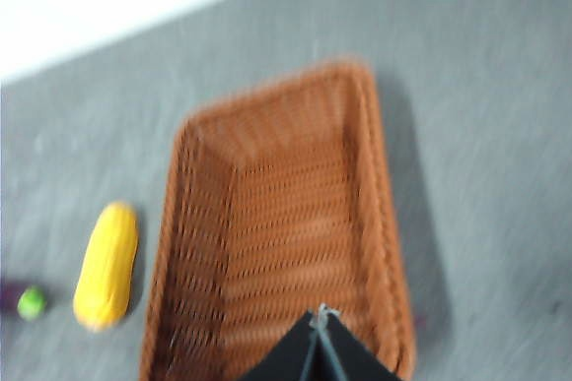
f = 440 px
<question>Which of the two, the yellow vegetable seen at (x=102, y=294) or the brown wicker basket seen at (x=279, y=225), is closer to the fingers of the gripper?
[A] the brown wicker basket [B] the yellow vegetable</question>
<answer>[A] the brown wicker basket</answer>
